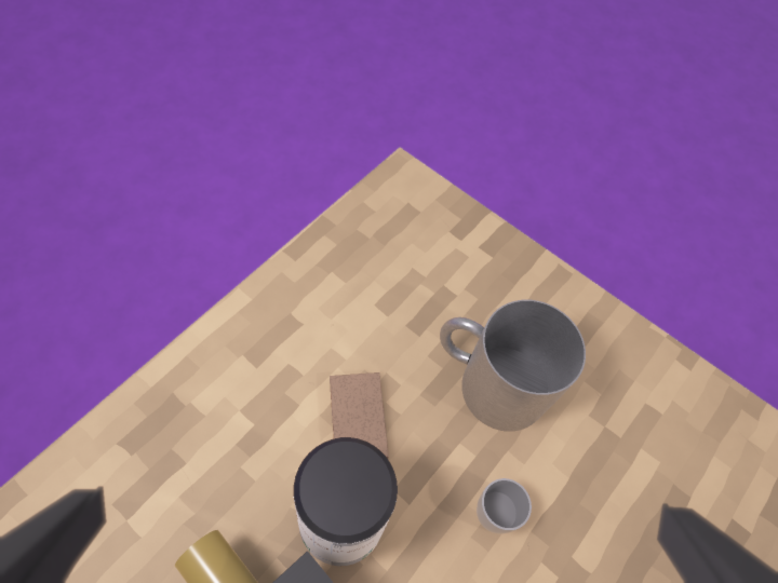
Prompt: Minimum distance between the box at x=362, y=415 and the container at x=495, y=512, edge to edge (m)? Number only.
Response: 0.080

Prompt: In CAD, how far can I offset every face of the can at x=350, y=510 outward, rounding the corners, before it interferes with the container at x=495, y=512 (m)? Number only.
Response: 0.074

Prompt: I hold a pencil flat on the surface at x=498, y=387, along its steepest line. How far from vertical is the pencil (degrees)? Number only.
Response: 0

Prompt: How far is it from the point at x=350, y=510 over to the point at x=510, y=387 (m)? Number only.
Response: 0.155

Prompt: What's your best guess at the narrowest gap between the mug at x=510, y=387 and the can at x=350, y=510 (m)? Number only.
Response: 0.110

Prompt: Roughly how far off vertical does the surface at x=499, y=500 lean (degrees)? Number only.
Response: 89

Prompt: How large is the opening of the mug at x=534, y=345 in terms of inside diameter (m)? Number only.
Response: 0.078

